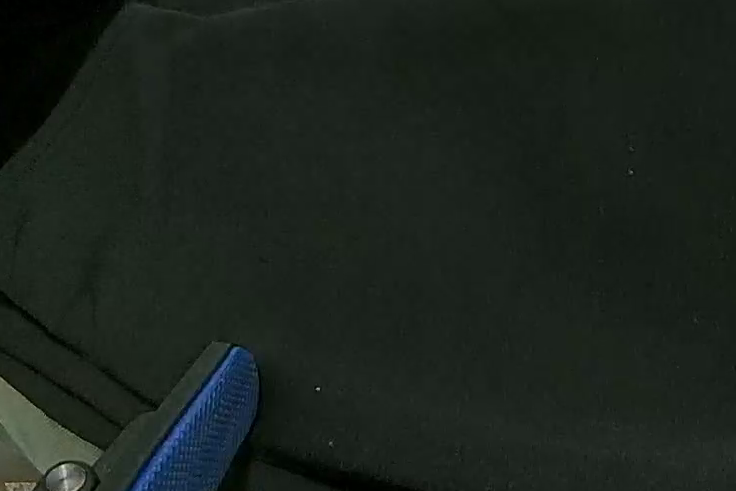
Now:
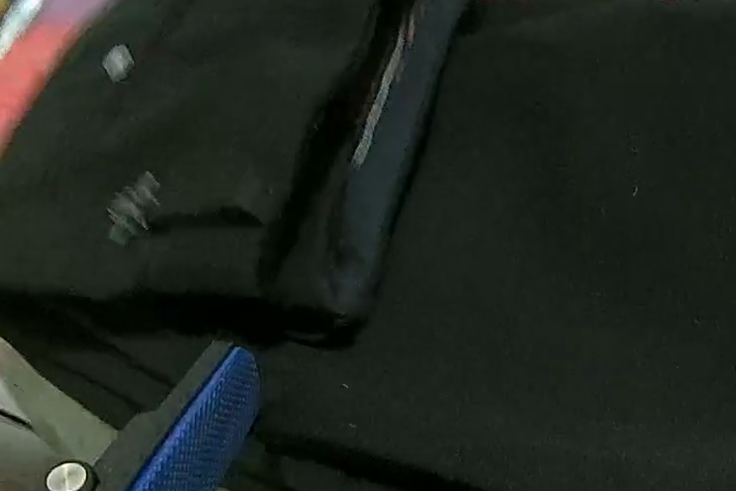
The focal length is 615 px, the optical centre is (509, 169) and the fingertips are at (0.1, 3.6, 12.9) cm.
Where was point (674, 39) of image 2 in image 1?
[672, 24]
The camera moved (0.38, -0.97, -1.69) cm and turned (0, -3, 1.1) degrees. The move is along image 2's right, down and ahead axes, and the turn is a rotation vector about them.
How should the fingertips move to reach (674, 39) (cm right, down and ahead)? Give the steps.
Same point in image 1: (672, 24)
Lens distortion: too large to triangulate
Depth ≈ 17.0 cm
Right of the camera ≈ 4.7 cm
Down from the camera ≈ -3.8 cm
Offset = (right, down, depth) - fingertips = (4.7, -3.8, 17.0) - (0.1, 3.6, 12.9) = (4.6, -7.4, 4.1) cm
Would the fingertips close on that exact spot? no
